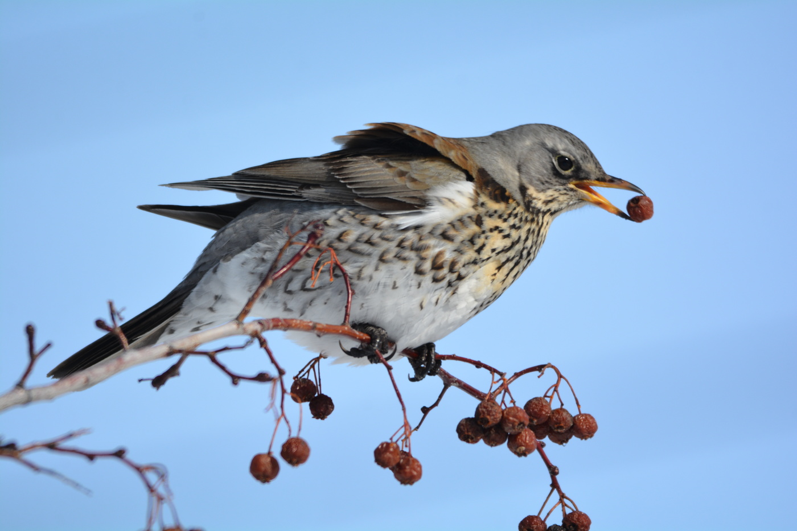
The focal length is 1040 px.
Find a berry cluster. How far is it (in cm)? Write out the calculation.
Pixel: (524, 425)
Opposite edges: (456, 427), (597, 425)
Size in the image = √((597 − 456)² + (427 − 425)²) = 141 px
Real size ≈ 4.7 cm
Distance = focal length × real size ÷ size in the image = 1040 × 4.7 ÷ 141 = 34.7 cm
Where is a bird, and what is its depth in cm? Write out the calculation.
Pixel: (378, 234)
Opposite edges: (52, 373), (633, 186)
Size in the image = √((633 − 52)² + (373 − 186)²) = 610 px
Real size ≈ 24.4 cm
Distance = focal length × real size ÷ size in the image = 1040 × 24.4 ÷ 610 = 41.6 cm
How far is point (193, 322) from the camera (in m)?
0.42
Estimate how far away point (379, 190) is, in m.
0.41
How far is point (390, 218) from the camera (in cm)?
40.5
